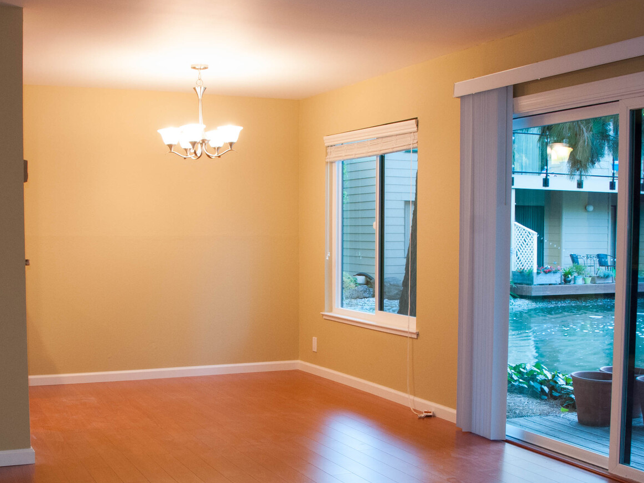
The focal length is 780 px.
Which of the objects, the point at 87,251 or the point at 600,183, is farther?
the point at 87,251

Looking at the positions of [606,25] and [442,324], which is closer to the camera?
[606,25]

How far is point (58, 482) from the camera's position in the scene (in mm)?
4020

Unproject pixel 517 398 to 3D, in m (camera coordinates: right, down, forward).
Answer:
(1.26, 1.01, 4.96)

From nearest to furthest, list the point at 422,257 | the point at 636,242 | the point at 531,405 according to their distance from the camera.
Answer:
the point at 636,242 < the point at 531,405 < the point at 422,257

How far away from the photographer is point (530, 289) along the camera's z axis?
15.9ft

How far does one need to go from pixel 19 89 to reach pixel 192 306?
309 cm

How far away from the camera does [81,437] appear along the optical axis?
4909mm

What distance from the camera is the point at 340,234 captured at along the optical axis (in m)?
7.03

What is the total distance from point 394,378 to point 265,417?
1116mm

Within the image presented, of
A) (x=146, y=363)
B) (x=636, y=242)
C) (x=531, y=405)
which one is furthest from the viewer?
(x=146, y=363)

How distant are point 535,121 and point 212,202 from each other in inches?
131

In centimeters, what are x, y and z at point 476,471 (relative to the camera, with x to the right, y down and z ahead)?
(85, 126, 420)

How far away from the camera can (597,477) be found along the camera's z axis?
13.5 ft

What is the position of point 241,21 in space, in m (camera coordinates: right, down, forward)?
(-0.46, -1.26, 4.56)

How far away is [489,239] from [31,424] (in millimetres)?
3325

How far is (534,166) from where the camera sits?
15.9ft

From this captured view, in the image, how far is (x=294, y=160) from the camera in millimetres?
7491

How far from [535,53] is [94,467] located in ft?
11.4

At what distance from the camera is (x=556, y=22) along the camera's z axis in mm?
4528

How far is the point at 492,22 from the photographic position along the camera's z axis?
4585 mm

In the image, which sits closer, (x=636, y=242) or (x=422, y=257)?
(x=636, y=242)

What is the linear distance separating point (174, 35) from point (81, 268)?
103 inches
